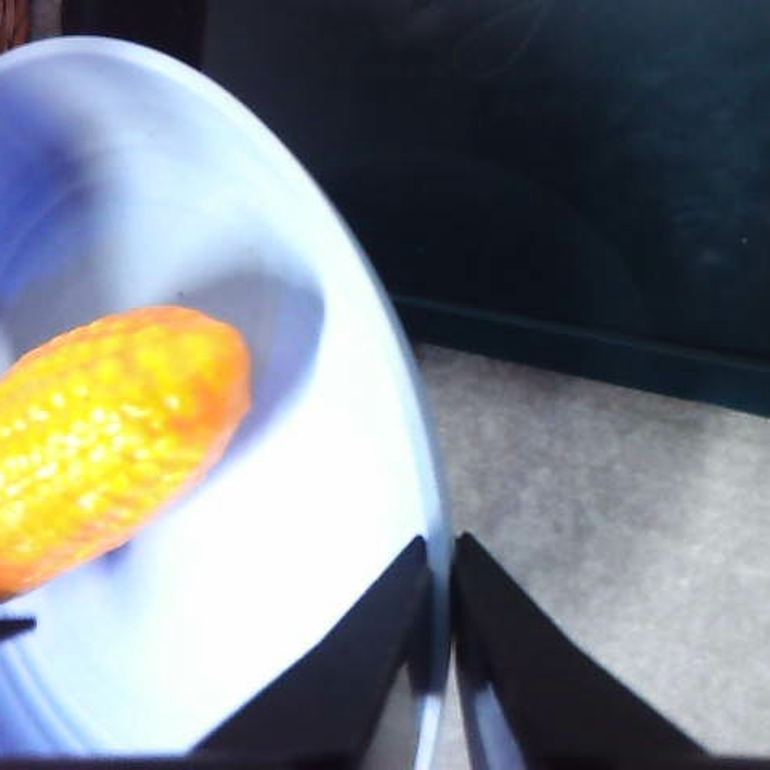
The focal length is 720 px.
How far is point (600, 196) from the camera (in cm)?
16.4
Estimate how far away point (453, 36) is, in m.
0.177
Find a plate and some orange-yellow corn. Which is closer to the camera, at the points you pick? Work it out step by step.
Plate: pixel (97, 180), depth ≈ 16.2 cm
Orange-yellow corn: pixel (53, 461), depth ≈ 13.4 cm
Comparison: 13.4 < 16.2
Answer: orange-yellow corn
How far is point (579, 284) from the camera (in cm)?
16.9
